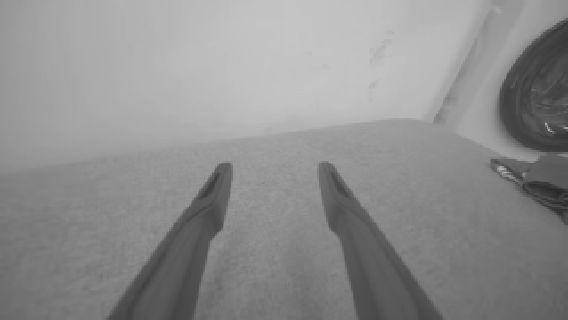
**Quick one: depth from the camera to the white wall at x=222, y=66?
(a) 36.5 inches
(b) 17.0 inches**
b

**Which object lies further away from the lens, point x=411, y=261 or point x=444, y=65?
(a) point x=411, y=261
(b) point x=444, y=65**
b

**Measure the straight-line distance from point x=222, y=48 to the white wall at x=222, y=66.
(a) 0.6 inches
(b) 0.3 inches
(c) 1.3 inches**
c

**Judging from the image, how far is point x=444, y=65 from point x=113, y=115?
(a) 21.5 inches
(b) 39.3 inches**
b

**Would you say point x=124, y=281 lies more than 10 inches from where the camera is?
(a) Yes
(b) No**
b

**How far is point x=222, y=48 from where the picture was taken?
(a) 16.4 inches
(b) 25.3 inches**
a

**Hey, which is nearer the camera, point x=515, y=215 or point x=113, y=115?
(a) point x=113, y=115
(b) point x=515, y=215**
b

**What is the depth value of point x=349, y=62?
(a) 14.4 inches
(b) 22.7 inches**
b

